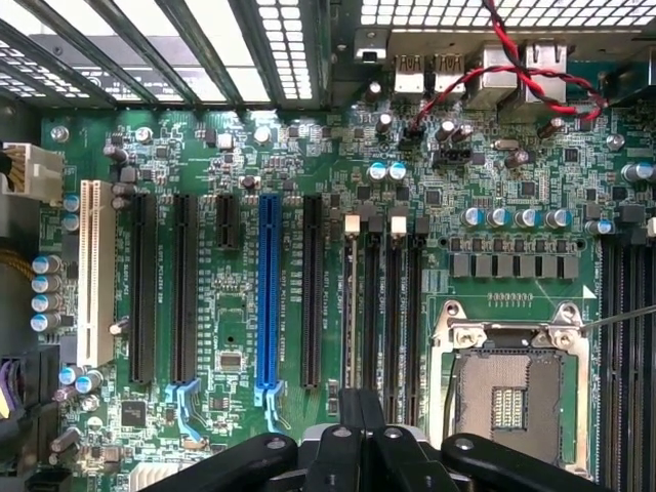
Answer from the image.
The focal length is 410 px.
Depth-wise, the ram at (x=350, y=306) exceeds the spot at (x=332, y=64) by 2.6 centimeters.
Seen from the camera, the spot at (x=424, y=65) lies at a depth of 18.5 centimeters.
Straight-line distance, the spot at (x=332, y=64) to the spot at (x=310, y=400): 15.4 centimeters.
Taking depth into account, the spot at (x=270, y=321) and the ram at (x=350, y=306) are 3.9 centimeters apart.
